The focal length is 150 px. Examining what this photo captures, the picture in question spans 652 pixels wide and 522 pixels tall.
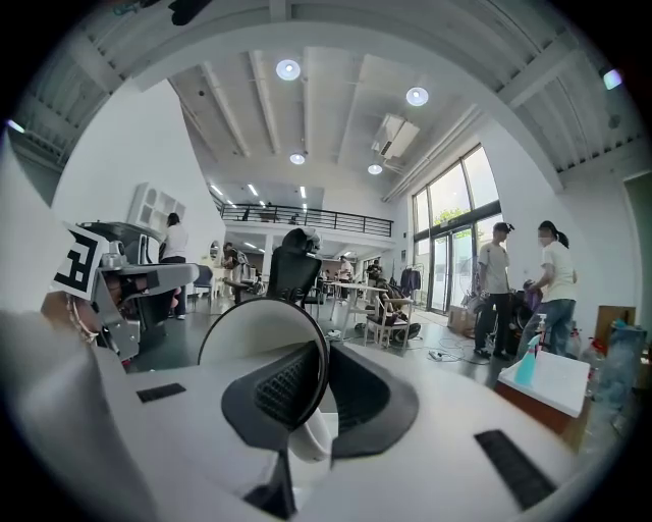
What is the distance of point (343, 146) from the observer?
5056mm

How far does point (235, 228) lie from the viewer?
5.690 m

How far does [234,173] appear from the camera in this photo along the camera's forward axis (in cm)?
563.6

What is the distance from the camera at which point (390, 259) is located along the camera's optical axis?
250.72 inches

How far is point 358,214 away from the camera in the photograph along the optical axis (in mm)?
6405

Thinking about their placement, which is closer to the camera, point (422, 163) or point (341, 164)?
point (422, 163)

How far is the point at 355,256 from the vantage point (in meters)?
7.362

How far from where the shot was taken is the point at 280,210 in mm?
6299

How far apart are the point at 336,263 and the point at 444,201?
4.953 m

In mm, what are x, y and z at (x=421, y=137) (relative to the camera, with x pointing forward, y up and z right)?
(3642, 4179, 3032)

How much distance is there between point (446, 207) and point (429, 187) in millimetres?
1295

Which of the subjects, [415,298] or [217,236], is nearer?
[217,236]

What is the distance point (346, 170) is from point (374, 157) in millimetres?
1342

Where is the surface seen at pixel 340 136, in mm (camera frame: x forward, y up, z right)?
(4700, 4830, 491)

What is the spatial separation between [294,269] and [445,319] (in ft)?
14.235

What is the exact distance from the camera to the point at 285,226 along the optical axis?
5900 mm

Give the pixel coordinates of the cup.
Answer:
[264,343]

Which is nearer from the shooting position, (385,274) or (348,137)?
(348,137)
